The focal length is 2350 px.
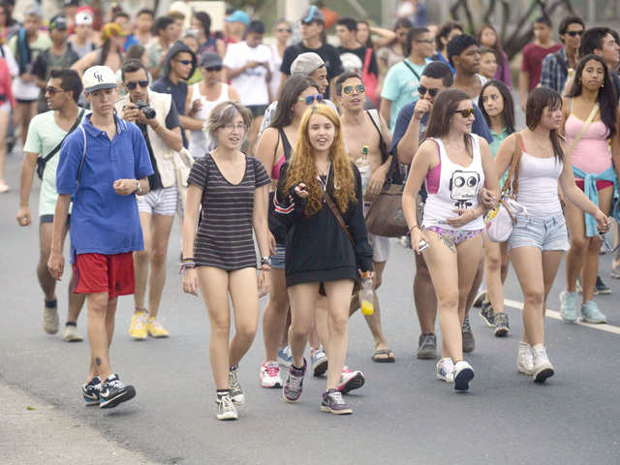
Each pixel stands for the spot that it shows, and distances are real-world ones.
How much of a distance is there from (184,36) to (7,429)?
1964 centimetres

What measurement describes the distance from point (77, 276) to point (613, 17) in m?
45.7

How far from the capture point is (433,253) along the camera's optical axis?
14766 mm

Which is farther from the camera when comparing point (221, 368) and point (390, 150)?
point (390, 150)

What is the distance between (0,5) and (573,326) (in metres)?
24.8

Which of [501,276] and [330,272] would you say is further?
[501,276]

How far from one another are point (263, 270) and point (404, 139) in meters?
2.63

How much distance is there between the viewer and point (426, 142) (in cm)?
1491

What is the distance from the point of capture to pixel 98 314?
1424 cm

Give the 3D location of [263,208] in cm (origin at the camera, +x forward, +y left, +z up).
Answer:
(1391, 28, 14)

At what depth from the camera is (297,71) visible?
16.0 m

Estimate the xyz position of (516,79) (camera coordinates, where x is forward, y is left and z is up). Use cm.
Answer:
(5744, -506, 373)

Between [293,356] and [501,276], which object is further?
[501,276]

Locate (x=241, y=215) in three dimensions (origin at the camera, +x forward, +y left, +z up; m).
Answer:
(13.73, 0.40, 0.10)

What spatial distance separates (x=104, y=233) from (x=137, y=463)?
2.52 metres

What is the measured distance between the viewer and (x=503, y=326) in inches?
702

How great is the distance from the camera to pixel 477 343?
17.4 m

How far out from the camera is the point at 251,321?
13.5 m

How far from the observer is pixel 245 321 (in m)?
13.5

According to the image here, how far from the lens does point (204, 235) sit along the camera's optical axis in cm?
1362

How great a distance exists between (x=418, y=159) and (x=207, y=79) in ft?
25.3
